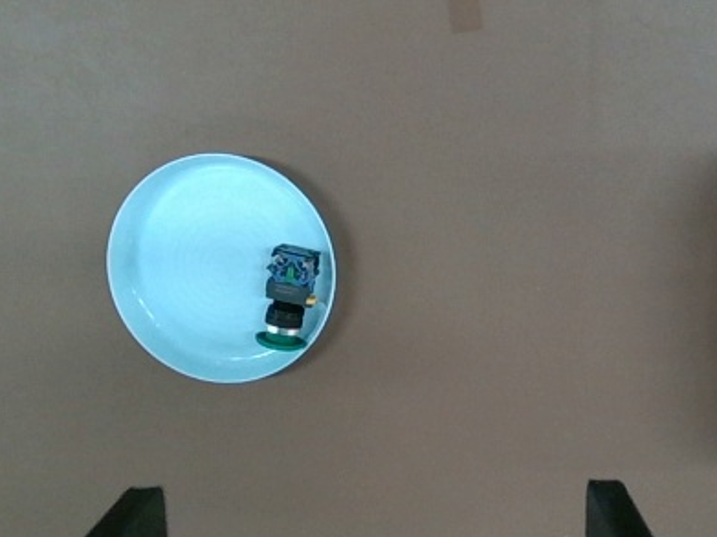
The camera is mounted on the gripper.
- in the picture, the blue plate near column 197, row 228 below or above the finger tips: Above.
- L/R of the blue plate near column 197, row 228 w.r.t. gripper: Left.
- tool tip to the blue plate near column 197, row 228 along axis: 41.1 cm.
